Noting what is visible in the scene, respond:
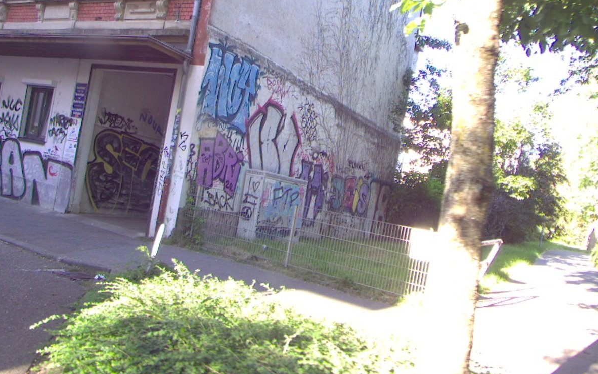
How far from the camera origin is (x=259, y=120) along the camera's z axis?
11.5 metres

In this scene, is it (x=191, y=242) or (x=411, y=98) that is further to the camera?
(x=411, y=98)

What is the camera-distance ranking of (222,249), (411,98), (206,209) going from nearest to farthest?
(222,249), (206,209), (411,98)

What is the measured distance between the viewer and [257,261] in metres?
8.96

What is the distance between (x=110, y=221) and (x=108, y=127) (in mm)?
2174

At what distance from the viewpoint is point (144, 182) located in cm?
1314

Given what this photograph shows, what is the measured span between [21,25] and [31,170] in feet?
12.1

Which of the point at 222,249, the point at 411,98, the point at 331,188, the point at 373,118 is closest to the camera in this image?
the point at 222,249

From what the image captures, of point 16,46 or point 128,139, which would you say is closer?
point 16,46

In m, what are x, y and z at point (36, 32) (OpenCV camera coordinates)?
(-6.34, -3.59, 12.23)

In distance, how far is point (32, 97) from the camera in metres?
12.5

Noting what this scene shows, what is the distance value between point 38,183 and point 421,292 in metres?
9.14

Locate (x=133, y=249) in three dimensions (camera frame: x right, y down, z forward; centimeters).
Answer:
(-289, 105, 882)

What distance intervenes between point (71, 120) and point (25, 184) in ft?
6.70

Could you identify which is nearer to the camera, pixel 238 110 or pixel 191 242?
pixel 191 242

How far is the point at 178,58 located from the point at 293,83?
12.2 feet

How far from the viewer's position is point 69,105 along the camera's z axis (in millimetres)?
11605

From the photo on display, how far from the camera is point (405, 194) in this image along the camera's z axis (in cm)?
1920

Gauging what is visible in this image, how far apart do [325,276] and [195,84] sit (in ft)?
14.5

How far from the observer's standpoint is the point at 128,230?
10470 millimetres

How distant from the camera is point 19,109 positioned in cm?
1253

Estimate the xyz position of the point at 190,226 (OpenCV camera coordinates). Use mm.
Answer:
(-2065, 724, 9538)

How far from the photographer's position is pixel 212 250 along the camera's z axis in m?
9.31
